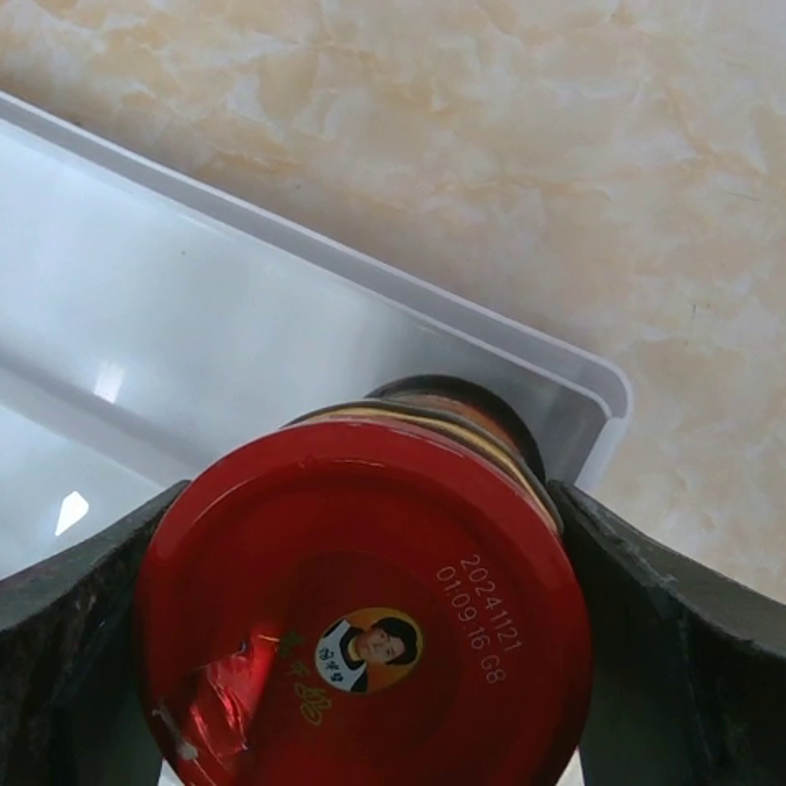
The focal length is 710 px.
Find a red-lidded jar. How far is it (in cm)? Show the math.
Pixel: (362, 614)
Edges: (140, 580), (573, 580)
Size in the image = 573 - 140 = 433 px
True size ≈ 6.1 cm
Distance = focal length * true size / size in the image = 710 * 6.1 / 433 = 10.0 cm
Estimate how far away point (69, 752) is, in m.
0.08
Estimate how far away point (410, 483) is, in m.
0.10
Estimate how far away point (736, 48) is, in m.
0.23
